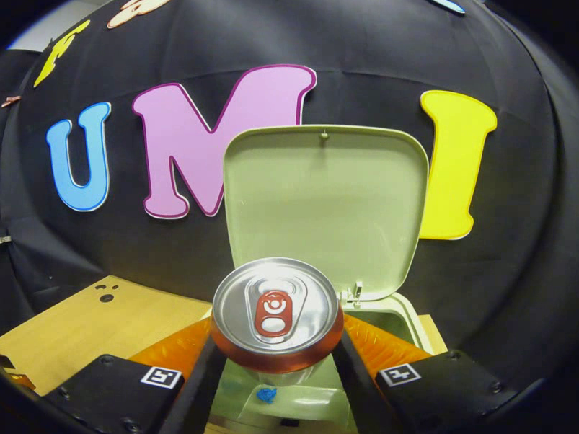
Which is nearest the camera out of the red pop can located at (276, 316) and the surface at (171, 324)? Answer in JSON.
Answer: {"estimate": "red pop can located at (276, 316)"}
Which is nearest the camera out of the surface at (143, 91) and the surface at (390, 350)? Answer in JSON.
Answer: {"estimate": "surface at (390, 350)"}
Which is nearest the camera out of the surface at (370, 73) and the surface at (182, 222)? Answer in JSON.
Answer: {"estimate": "surface at (370, 73)"}
